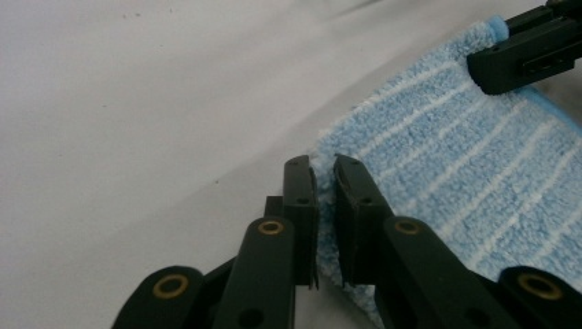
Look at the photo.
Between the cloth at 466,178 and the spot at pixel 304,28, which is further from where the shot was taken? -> the spot at pixel 304,28
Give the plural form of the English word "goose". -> Geese
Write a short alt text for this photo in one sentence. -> Black robot grippers at a blue and white striped cloth on a pale surface.
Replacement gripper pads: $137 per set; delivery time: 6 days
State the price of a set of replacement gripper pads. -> $137 per set
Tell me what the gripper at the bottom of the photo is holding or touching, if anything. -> The edge of a striped cloth
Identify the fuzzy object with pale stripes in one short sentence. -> It is a light blue cloth or towel with white stripes.
